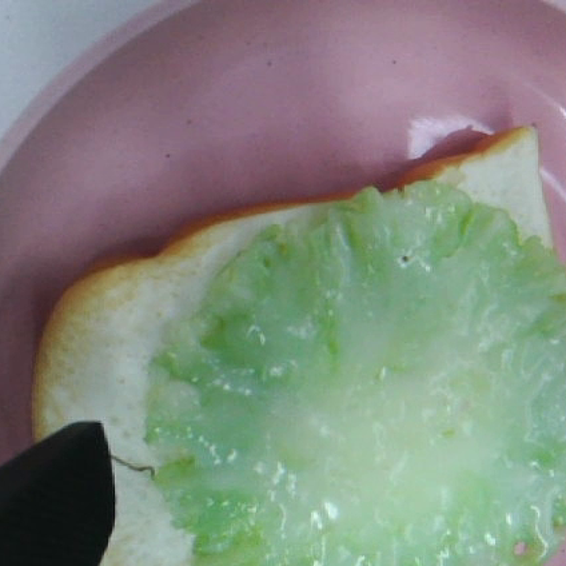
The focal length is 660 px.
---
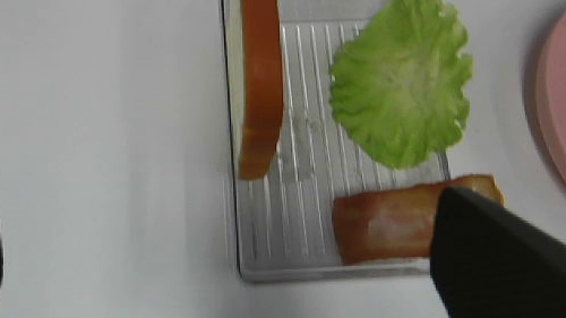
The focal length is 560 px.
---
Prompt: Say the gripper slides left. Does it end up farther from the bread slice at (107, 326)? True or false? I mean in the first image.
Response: false

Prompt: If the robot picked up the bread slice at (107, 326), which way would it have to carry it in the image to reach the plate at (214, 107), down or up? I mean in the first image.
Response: up

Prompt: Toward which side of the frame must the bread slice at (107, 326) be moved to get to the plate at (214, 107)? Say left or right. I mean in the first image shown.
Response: right

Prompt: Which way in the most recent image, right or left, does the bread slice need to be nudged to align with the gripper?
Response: left

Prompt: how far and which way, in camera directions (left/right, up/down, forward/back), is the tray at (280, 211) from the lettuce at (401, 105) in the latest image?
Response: left: 8.1 centimeters; down: 7.1 centimeters; back: 0.1 centimeters

